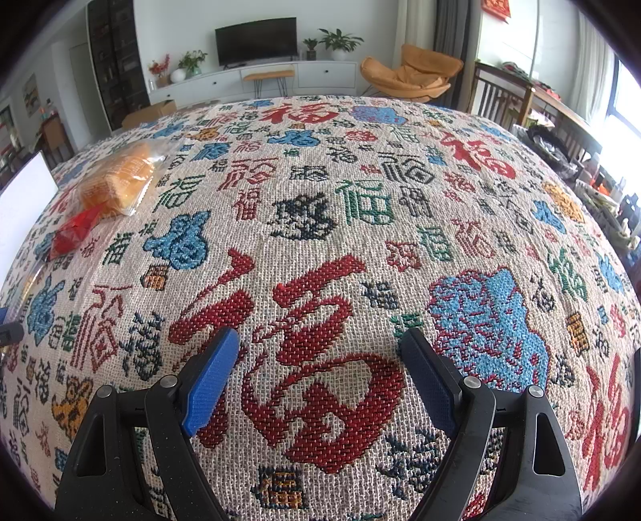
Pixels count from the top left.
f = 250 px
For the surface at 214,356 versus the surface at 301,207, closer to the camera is the surface at 214,356.
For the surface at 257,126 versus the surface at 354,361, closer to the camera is the surface at 354,361.
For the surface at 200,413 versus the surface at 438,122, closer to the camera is the surface at 200,413.
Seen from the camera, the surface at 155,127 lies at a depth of 36 cm.
